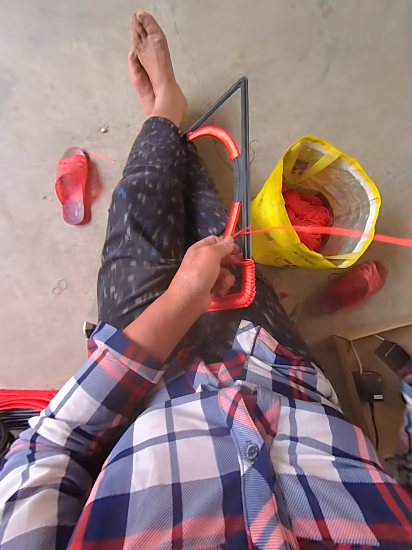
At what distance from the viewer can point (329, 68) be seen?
78.0 centimetres

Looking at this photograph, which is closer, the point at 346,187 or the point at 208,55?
the point at 346,187

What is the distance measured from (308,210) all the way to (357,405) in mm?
553

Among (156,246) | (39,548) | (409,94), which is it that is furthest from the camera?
(409,94)

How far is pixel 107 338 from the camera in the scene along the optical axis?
0.973 ft

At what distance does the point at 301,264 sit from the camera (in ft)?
1.946

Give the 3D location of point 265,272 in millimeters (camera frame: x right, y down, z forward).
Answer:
(178, -8, 740)

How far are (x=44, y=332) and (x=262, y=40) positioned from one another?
3.707ft

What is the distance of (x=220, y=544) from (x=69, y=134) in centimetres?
99.6

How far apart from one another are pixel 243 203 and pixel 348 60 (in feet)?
2.529

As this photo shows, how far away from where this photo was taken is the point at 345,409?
2.311ft

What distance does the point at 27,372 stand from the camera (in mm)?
791

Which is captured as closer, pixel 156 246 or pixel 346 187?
pixel 156 246

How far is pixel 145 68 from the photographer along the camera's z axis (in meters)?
0.610

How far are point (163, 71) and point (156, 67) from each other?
0.017 meters

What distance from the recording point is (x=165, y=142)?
51.5 centimetres

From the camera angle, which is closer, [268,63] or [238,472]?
[238,472]

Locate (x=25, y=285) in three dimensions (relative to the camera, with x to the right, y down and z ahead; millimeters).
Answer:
(-572, 33, 788)

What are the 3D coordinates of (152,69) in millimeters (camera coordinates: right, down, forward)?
(-127, -491, 593)

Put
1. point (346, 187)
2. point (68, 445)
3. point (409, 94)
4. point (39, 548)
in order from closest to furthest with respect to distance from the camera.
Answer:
point (39, 548) < point (68, 445) < point (346, 187) < point (409, 94)

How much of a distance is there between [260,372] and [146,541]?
0.206 m

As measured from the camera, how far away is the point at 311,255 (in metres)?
0.514

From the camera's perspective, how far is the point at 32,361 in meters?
0.786
